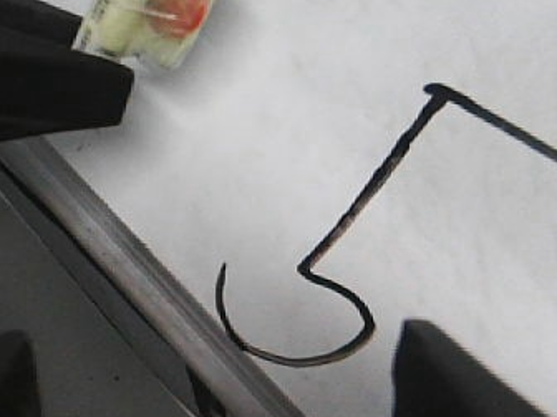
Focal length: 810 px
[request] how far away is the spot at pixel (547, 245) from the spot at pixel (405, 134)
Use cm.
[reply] 5.1 centimeters
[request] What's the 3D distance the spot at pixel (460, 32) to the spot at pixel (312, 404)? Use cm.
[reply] 12.8 centimeters
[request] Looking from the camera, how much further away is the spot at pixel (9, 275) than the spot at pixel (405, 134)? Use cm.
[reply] 105.2 centimeters
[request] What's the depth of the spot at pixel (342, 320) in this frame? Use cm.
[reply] 26.5 centimeters
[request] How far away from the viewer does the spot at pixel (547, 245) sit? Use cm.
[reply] 22.9 centimeters
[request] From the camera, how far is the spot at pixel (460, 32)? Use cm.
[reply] 23.5 centimeters
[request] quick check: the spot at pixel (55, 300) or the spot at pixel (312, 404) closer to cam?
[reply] the spot at pixel (312, 404)
